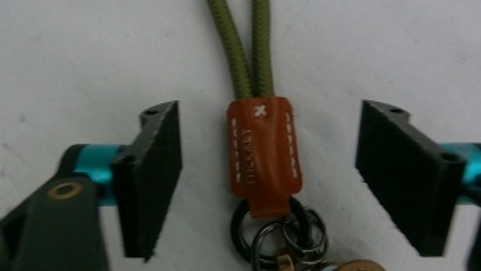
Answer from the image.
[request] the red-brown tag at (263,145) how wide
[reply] Best guess: 0.022 m.
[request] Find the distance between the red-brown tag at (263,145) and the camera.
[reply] About 0.107 m from the camera.
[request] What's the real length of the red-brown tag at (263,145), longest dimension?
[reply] I make the red-brown tag at (263,145) about 0.039 m.
